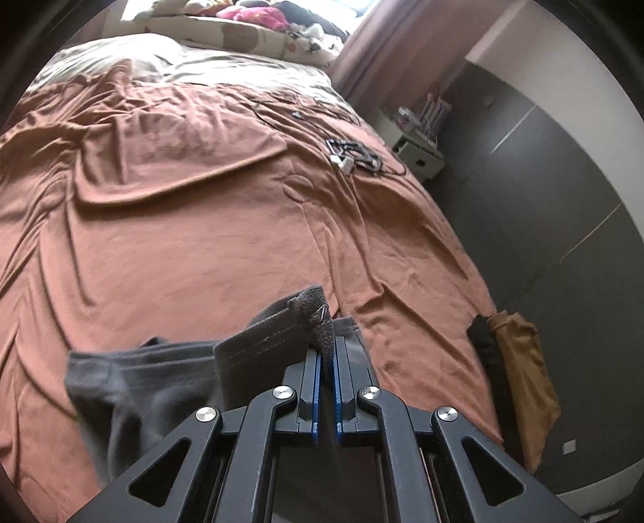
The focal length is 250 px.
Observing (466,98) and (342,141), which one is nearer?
(342,141)

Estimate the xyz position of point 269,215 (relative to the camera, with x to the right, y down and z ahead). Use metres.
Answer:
(-0.071, -0.081, 0.311)

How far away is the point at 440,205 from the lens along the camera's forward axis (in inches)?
51.80

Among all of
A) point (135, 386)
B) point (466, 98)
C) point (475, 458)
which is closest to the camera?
point (475, 458)

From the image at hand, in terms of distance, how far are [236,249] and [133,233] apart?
12.4cm

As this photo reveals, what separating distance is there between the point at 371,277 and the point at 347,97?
3.946 ft

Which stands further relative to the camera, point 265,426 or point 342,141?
point 342,141

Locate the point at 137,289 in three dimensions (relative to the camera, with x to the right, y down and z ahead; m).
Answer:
(-0.174, 0.010, 0.184)

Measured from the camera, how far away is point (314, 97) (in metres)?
0.63

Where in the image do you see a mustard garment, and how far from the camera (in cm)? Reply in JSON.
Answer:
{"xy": [511, 374], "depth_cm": 31.0}

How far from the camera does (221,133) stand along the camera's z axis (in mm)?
316

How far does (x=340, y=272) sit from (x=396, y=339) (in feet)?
0.36

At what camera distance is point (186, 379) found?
15.9 cm

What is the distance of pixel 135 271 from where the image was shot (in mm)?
190

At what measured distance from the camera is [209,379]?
166mm

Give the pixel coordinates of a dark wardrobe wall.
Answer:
(564,200)

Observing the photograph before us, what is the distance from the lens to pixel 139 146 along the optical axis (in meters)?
0.24

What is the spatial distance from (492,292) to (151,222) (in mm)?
1398

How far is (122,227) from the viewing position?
0.20 meters
